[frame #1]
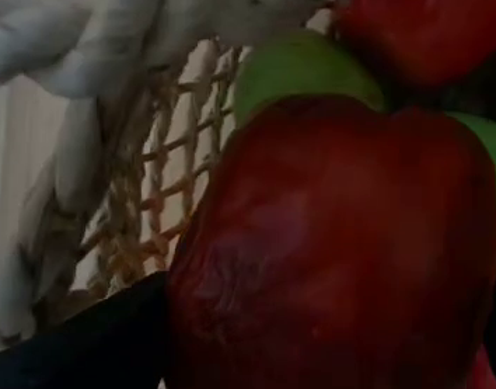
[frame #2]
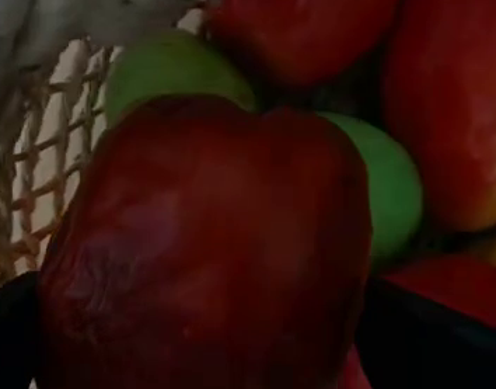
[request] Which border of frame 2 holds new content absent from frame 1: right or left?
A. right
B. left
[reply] A
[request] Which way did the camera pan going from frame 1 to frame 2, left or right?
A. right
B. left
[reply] A
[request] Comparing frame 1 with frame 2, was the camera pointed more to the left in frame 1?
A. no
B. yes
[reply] B
